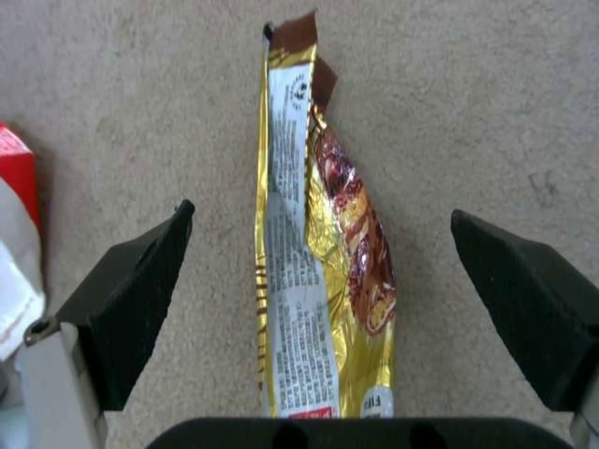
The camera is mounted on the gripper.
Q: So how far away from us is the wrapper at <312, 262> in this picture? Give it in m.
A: 0.153
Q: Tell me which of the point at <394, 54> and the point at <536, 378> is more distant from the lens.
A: point at <394, 54>
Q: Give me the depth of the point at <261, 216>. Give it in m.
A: 0.159
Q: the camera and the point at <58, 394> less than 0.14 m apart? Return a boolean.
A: true
